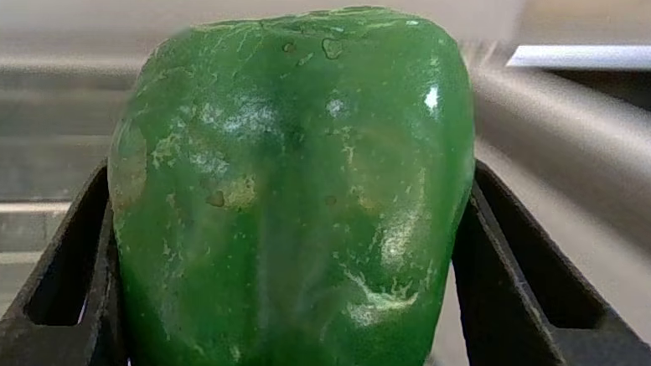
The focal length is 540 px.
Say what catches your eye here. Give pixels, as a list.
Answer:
- glossy dark green pepper [293,230]

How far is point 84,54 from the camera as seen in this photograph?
1.103ft

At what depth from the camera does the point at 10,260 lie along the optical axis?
1.577ft

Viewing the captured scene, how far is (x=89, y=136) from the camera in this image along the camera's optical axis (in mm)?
449

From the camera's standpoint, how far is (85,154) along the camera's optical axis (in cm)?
45.4

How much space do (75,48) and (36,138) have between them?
14.4cm

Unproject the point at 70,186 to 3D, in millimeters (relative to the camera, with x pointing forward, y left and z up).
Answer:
(464, 227, -2)

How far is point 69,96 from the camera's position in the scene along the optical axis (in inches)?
16.78

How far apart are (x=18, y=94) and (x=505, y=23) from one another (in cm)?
38.4

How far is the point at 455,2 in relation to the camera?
0.400m

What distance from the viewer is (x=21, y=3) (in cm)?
31.0

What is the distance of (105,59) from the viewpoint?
1.119ft

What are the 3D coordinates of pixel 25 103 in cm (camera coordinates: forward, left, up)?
(42.0, 24.5, 6.6)
